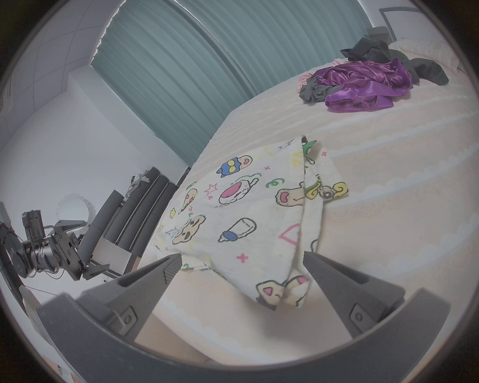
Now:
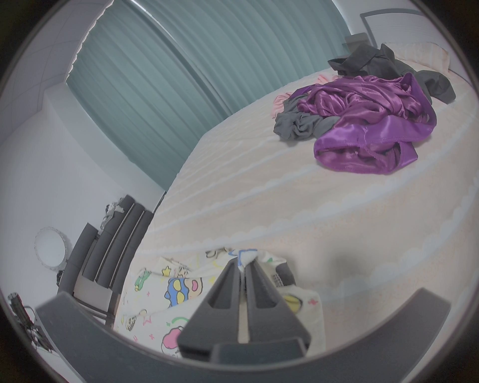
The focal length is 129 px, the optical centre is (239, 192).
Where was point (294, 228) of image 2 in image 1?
[313, 135]
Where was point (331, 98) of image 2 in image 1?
[339, 74]
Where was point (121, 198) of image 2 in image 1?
[147, 170]
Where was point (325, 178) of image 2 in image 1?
[331, 115]
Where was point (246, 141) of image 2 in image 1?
[277, 107]
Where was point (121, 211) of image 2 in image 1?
[147, 181]
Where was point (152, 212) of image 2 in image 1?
[175, 185]
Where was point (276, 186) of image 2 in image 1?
[301, 123]
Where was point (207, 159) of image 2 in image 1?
[241, 123]
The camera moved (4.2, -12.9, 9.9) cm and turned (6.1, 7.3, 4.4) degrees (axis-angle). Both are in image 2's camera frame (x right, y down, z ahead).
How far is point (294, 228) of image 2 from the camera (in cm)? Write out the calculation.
Match in image 1: (313, 135)
Lens distortion: too large to triangulate
Estimated depth ≈ 13.1 cm
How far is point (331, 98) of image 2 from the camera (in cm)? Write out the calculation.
Match in image 1: (339, 74)
Lens distortion: too large to triangulate
Estimated depth ≈ 16.1 cm
